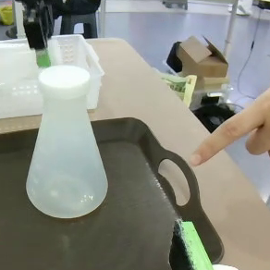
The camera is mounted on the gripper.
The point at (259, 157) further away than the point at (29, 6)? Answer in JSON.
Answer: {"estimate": true}
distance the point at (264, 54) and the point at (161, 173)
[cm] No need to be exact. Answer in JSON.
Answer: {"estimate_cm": 354}
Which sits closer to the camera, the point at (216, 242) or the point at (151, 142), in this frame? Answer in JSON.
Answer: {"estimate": "point at (216, 242)"}
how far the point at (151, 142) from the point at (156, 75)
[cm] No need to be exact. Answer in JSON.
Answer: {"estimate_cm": 28}
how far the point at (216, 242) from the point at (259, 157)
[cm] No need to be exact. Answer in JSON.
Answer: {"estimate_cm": 180}
